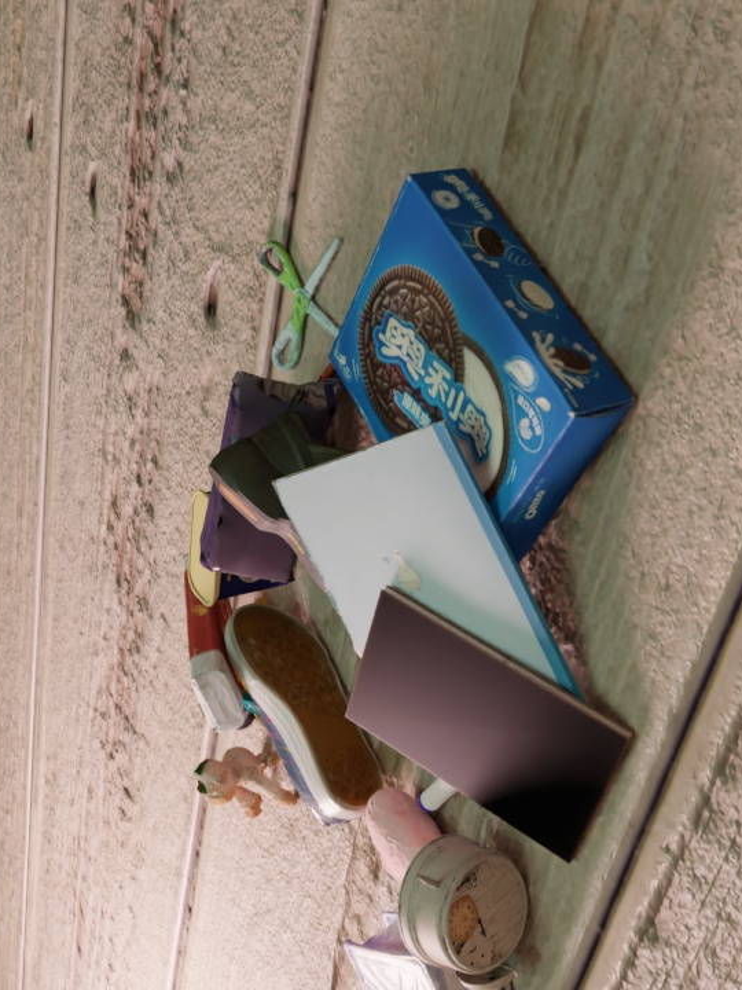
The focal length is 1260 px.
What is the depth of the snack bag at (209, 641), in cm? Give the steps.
Edge pixels: (184, 571), (215, 730)
Real size ~ 16.6 cm
Apparent size = sqrt((215 - 184)**2 + (730 - 571)**2) = 162 px
Distance = focal length * real size / apparent size = 1260 * 16.6 / 162 = 129.1 cm
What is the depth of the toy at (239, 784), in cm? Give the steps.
Edge pixels: (197, 791), (280, 762)
Real size ~ 9.4 cm
Apparent size = sqrt((280 - 197)**2 + (791 - 762)**2) = 88 px
Distance = focal length * real size / apparent size = 1260 * 9.4 / 88 = 134.6 cm
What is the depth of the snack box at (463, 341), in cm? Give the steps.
Edge pixels: (381, 234), (570, 491)
Real size ~ 23.4 cm
Apparent size = sqrt((570 - 381)**2 + (491 - 234)**2) = 319 px
Distance = focal length * real size / apparent size = 1260 * 23.4 / 319 = 92.4 cm
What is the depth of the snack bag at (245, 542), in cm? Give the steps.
Edge pixels: (287, 382), (239, 594)
Real size ~ 19.4 cm
Apparent size = sqrt((287 - 239)**2 + (594 - 382)**2) = 217 px
Distance = focal length * real size / apparent size = 1260 * 19.4 / 217 = 112.6 cm
